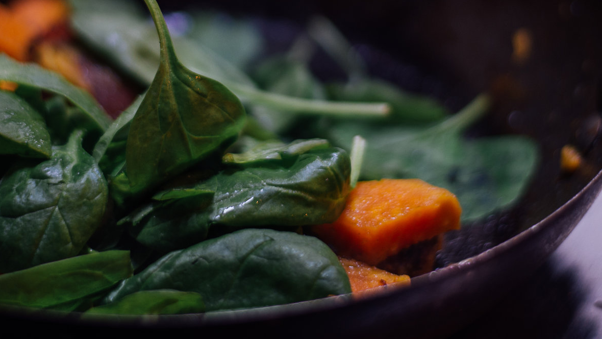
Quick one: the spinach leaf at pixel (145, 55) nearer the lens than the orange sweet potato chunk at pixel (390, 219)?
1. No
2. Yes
1
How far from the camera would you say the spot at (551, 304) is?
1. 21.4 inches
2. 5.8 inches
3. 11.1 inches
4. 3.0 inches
3
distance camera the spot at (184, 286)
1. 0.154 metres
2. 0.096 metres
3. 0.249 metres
3
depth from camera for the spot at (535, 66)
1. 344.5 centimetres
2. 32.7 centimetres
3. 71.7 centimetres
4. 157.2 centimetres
2
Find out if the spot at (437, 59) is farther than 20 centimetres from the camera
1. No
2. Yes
2
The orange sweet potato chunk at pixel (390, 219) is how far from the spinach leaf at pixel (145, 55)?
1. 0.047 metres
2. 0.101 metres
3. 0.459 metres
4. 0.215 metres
2
